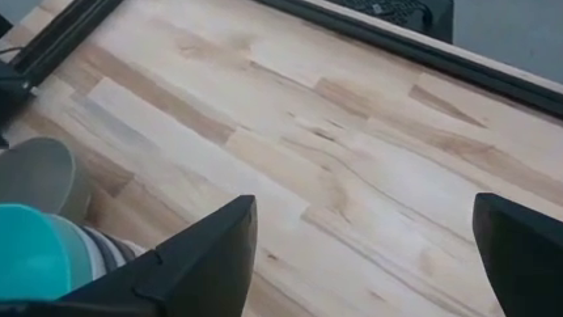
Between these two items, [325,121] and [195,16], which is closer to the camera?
[325,121]

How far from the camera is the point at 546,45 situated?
1.424 m

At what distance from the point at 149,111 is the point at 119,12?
25.0 cm

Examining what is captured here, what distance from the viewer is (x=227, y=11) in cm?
69.0

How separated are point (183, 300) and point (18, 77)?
78.6 centimetres

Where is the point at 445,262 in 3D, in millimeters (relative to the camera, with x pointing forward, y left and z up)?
(423, -168, -106)

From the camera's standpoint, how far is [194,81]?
25.24 inches

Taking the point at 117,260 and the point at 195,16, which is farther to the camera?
the point at 195,16

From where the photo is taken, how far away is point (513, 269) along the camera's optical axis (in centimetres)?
8.4

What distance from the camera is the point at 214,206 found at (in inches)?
21.16

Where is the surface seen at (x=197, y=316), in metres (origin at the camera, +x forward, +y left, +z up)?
(0.072, 0.013, -0.026)

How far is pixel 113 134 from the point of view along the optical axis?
25.32 inches

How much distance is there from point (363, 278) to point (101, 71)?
53.5 centimetres

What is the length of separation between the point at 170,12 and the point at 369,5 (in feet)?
1.502

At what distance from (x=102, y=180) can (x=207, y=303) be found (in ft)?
1.910

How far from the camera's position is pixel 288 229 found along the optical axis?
1.616 feet

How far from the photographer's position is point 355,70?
0.561m

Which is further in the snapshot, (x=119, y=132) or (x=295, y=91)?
(x=119, y=132)

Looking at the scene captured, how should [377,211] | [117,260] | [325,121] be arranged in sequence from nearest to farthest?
[117,260] → [377,211] → [325,121]

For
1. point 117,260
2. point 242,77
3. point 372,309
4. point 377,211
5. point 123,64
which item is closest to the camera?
point 117,260

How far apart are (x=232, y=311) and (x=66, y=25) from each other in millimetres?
825

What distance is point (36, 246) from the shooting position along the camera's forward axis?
37.4 centimetres

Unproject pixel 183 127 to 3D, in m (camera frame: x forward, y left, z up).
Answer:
(0.608, 0.134, 0.044)
